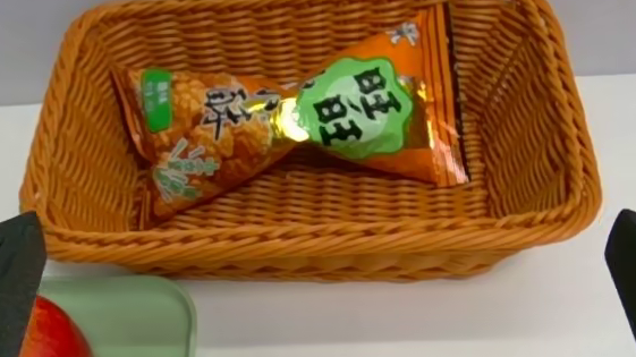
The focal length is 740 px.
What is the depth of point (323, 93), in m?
0.41
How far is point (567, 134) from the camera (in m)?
0.37
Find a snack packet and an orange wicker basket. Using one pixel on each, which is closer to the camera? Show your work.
Snack packet: pixel (215, 124), depth ≈ 41.6 cm
Orange wicker basket: pixel (448, 229), depth ≈ 34.9 cm
Comparison: 34.9 < 41.6
Closer to the camera: orange wicker basket
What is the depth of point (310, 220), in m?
0.45
